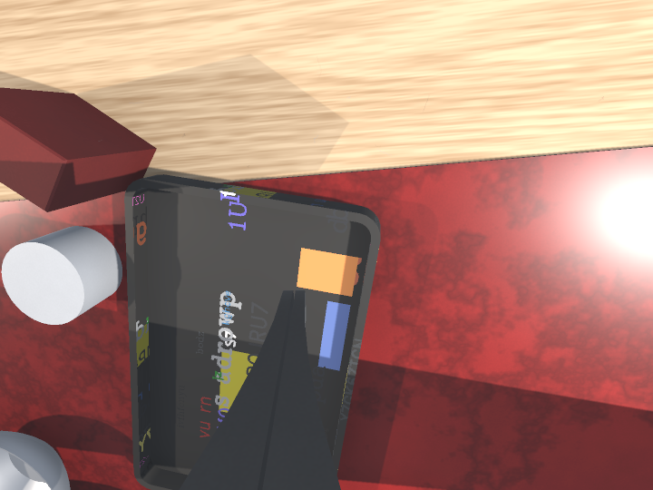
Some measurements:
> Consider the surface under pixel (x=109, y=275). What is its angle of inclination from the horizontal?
90°
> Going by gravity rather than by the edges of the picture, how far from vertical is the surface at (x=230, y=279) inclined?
90°
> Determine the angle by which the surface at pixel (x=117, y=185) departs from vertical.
0°
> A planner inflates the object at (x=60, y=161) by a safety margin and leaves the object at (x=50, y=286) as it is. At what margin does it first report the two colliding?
3.8 centimetres
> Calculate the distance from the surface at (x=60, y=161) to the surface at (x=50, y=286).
8.7 centimetres
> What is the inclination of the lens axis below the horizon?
71°
